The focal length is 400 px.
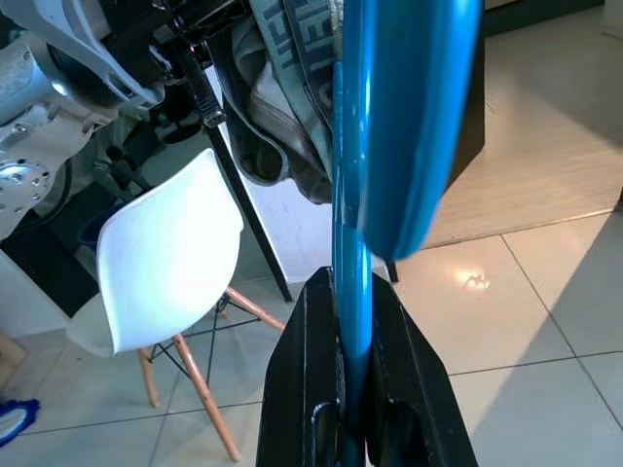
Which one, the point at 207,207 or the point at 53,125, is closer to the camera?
the point at 53,125

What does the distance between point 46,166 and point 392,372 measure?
0.806 ft

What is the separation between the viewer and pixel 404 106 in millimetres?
61

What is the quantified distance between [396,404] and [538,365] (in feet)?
3.51

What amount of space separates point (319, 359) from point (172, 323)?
77.5cm

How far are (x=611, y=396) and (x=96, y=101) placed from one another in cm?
109.7

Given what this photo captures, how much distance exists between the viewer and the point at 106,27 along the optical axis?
16.3 cm

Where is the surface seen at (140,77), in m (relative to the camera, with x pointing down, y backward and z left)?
(-0.071, -0.187, 0.080)

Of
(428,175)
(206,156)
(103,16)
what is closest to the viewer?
(428,175)

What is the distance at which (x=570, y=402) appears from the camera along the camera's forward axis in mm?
863

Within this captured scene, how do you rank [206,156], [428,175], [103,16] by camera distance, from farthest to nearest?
[206,156], [103,16], [428,175]

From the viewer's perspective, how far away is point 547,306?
3.385ft

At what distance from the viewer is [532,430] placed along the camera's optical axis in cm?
84.7

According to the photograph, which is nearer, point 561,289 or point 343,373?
point 343,373

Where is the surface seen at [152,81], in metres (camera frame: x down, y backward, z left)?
(-0.071, -0.190, 0.076)

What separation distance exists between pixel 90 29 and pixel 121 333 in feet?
2.37

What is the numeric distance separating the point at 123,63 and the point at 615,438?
107.9 centimetres

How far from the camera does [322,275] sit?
0.09 m

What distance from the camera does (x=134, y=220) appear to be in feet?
2.11

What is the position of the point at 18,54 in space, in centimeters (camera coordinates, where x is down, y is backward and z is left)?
(-8.3, -18.9, 14.0)

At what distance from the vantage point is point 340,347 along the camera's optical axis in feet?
0.23

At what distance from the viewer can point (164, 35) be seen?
0.17m

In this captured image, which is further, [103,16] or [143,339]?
[143,339]
